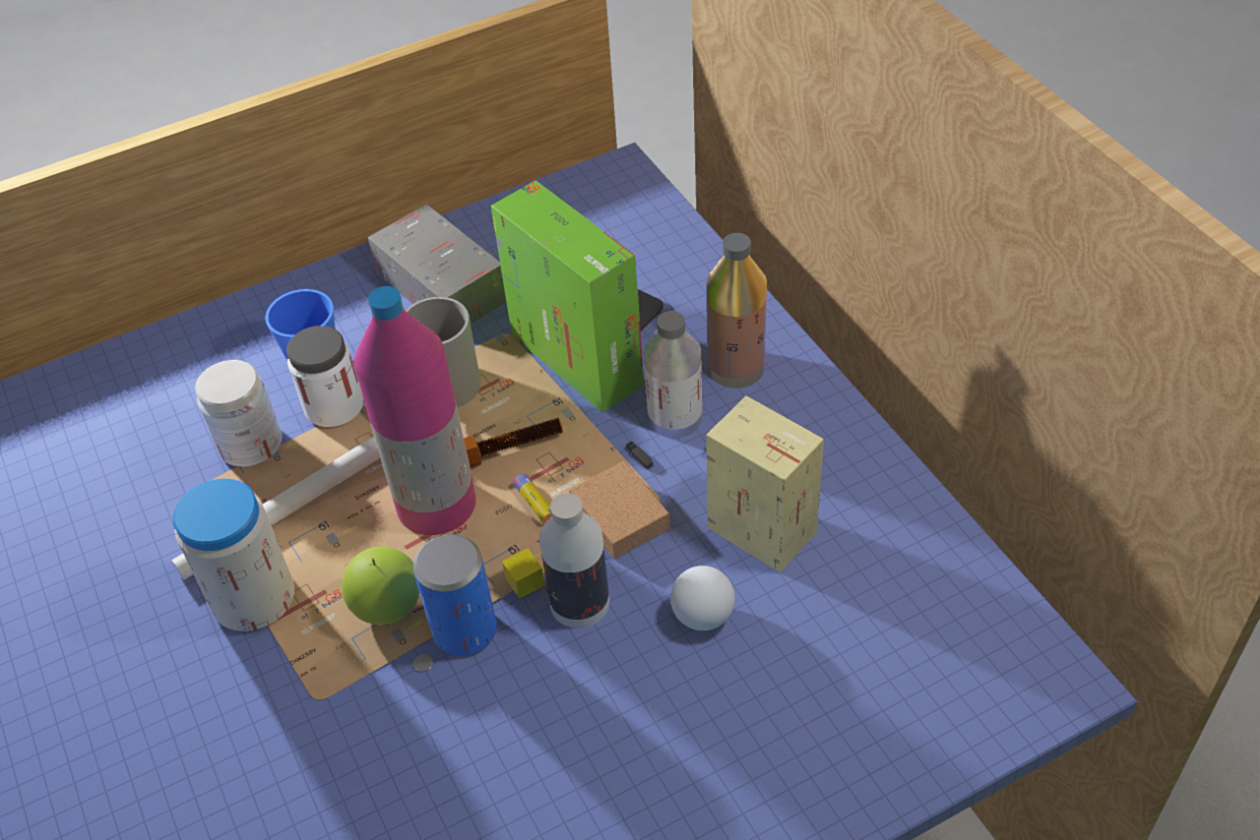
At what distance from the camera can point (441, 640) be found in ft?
4.596

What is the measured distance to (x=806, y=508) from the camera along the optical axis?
4.704ft

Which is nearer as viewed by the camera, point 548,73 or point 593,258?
point 593,258

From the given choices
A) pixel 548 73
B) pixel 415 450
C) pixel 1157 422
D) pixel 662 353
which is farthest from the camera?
pixel 548 73

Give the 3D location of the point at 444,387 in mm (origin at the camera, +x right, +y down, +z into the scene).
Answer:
(-182, -32, 1385)

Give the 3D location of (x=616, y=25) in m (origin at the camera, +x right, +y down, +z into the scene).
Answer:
(-0.033, -0.967, 3.462)

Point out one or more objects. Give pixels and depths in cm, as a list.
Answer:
- plug [640,455]: 156.6 cm
- box [570,294]: 152.0 cm

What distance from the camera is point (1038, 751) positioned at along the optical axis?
1316 mm

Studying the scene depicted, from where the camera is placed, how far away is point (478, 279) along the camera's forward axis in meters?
1.695

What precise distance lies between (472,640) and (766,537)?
0.312m

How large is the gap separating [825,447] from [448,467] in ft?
1.384

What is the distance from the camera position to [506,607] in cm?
145.4

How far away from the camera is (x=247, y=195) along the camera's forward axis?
1.804m

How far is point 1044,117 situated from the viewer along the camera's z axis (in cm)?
128.7

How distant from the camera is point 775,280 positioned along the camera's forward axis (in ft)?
6.435

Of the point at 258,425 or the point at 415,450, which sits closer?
the point at 415,450

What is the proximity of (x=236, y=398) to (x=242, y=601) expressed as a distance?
236 millimetres

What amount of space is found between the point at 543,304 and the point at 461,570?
1.233 feet
